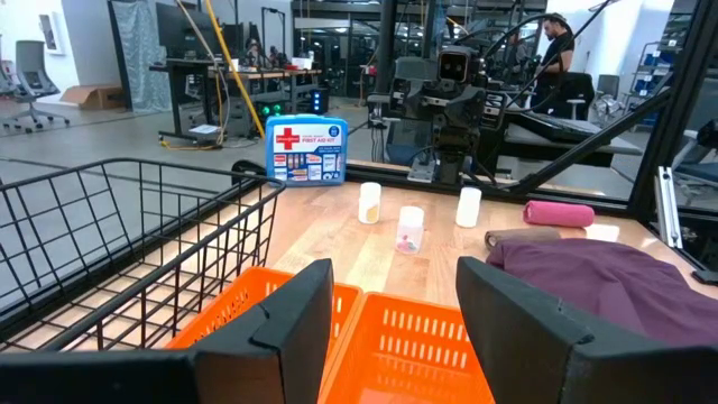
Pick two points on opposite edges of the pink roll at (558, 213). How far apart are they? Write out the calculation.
True size ≈ 11.6 cm
Endpoints: (524, 211), (594, 217)
Apparent size = √((594 - 524)² + (217 - 211)²) = 70 px
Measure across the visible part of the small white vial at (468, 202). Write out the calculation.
True size ≈ 6.7 cm
Endpoints: (465, 227), (471, 187)
Apparent size = √((471 - 465)² + (227 - 187)²) = 40 px
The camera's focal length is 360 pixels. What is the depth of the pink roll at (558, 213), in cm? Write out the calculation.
Depth = focal length × true size / apparent size = 360 × 11.6 / 70 = 59.7 cm
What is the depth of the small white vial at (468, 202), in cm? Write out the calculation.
Depth = focal length × true size / apparent size = 360 × 6.7 / 40 = 60.3 cm
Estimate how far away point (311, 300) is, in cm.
7.8
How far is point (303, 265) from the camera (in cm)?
46.4
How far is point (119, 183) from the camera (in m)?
3.077
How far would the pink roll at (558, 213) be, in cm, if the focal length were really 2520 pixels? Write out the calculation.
Depth = focal length × true size / apparent size = 2520 × 11.6 / 70 = 417.6 cm
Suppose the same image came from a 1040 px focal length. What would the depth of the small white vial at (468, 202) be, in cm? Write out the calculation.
Depth = focal length × true size / apparent size = 1040 × 6.7 / 40 = 174.2 cm
